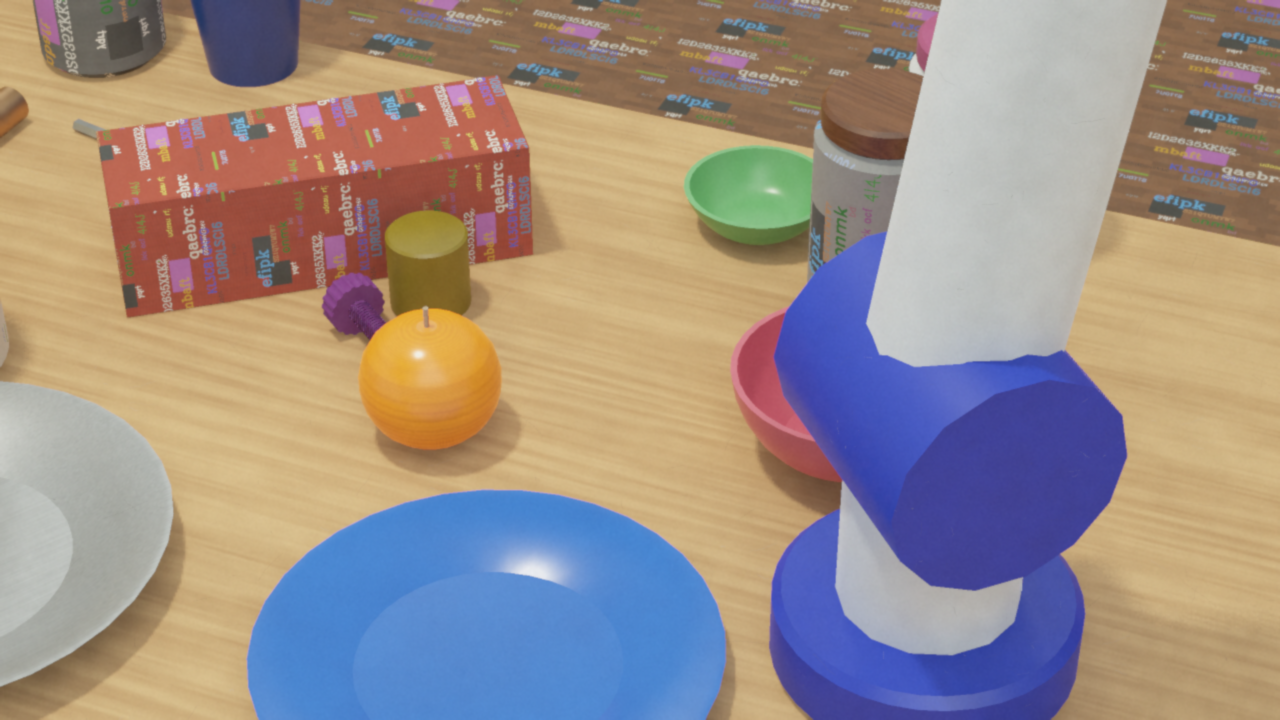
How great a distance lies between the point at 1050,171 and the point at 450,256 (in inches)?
16.26

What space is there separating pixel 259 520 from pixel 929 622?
1.026ft

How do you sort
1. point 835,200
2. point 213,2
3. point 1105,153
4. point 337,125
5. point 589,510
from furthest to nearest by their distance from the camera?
point 213,2
point 337,125
point 835,200
point 589,510
point 1105,153

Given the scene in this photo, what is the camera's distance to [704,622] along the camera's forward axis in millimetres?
1010

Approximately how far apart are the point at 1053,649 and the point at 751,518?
0.17 meters

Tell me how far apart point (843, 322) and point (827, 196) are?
9.08 inches

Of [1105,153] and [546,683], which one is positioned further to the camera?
[546,683]

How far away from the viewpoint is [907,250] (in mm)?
874

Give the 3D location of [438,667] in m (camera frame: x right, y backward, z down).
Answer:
(-0.083, -1.003, 0.127)

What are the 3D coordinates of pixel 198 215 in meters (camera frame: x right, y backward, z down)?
(-0.214, -1.178, -0.070)

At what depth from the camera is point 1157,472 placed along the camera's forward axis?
1108 mm

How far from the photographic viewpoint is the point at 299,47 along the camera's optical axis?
141.2 centimetres

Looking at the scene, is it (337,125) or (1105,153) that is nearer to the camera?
(1105,153)

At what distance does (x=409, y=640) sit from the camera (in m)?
1.02

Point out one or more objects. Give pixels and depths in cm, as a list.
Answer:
- bowl [752, 193]: 128.1 cm
- cylinder [428, 263]: 117.3 cm

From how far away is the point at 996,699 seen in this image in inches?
37.37

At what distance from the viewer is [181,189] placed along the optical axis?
1.17m

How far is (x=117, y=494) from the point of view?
1.08m
